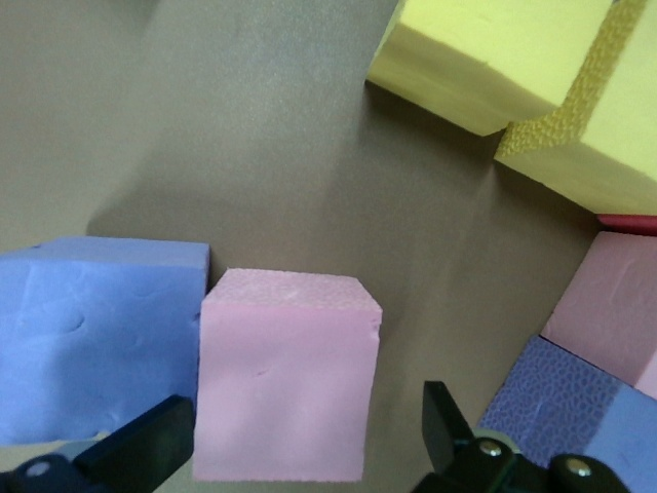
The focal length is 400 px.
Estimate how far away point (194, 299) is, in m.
0.127
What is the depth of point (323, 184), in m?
0.185
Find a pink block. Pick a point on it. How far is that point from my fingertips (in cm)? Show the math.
Where the fingertips would meet: at (306, 401), depth ≈ 16.4 cm
Pink block: at (282, 375), depth ≈ 13.2 cm
Ahead = object depth - fingertip depth = 13.2 - 16.4 = -3.2 cm
Right of the fingertips ≈ -0.6 cm
Down from the fingertips ≈ -2.1 cm
Total distance = sqrt(ahead^2 + right^2 + down^2) = sqrt((-3.2)^2 + (-0.6)^2 + (-2.1)^2) = 3.9 cm
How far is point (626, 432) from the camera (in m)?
0.150
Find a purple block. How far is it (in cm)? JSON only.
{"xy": [98, 333], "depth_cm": 12.6}
